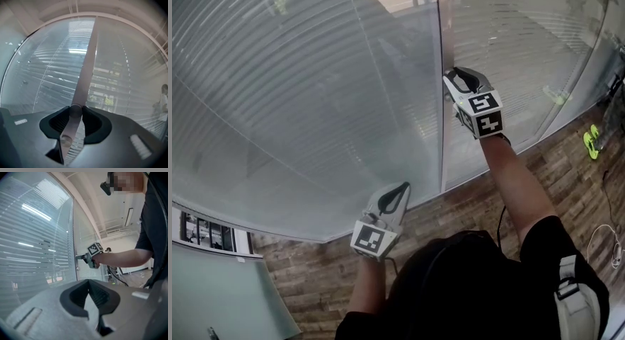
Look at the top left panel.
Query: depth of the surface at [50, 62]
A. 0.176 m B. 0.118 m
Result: A. 0.176 m
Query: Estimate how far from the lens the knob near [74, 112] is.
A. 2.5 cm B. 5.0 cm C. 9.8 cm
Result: C. 9.8 cm
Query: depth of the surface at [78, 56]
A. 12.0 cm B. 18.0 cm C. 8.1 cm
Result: B. 18.0 cm
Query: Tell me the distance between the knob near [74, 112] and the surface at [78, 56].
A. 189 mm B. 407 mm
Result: A. 189 mm
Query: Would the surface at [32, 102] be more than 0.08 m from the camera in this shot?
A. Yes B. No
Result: A. Yes
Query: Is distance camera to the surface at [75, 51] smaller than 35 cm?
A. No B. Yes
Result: B. Yes
